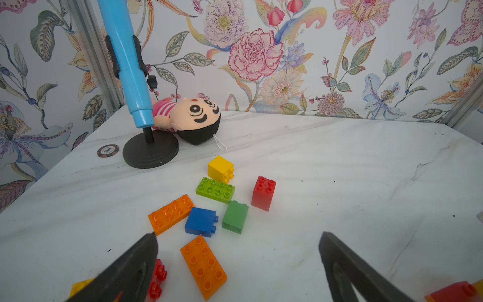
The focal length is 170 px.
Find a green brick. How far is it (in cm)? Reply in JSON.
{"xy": [212, 189], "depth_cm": 29.4}
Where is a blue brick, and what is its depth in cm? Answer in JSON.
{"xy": [202, 219], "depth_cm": 25.0}
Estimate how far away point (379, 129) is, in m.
0.536
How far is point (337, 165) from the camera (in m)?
0.390
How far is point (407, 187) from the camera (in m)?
0.352
